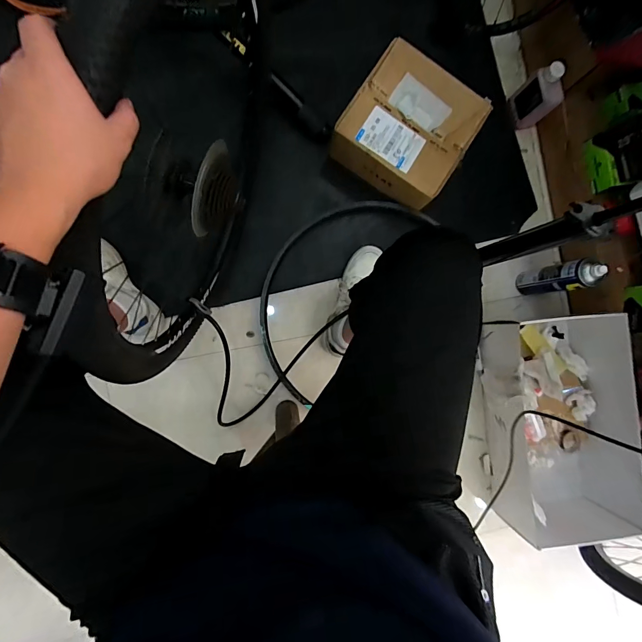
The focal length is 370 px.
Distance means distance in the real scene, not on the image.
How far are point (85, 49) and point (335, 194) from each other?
75.5 centimetres

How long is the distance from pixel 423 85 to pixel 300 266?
19.34 inches

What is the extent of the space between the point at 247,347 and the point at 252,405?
0.144 m

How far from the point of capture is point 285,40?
91.5 cm

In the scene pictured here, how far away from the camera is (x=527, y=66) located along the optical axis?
1006 millimetres

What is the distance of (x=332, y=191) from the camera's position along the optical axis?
38.88 inches

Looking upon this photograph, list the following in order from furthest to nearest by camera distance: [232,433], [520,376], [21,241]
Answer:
[232,433]
[520,376]
[21,241]

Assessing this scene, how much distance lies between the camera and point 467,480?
102.1 centimetres

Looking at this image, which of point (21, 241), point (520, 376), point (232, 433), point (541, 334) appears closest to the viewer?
point (21, 241)

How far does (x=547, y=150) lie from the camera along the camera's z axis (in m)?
1.001

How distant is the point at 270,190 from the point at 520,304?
0.723 m

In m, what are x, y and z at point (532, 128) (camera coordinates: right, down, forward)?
(0.578, -0.525, 1.019)

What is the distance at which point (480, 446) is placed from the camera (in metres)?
0.993

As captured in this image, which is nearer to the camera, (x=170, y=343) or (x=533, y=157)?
(x=170, y=343)

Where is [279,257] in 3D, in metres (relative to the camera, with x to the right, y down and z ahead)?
(-0.103, -0.158, 0.927)

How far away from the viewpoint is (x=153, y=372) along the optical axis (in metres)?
0.606

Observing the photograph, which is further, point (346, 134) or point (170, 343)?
point (346, 134)

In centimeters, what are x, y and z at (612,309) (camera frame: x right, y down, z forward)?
(75.6, -2.9, 96.5)

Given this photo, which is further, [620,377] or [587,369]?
[587,369]

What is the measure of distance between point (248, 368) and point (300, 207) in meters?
0.436

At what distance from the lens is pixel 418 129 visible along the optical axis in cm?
86.1

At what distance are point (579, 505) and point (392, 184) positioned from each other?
0.940 metres

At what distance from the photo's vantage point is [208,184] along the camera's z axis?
56.2cm
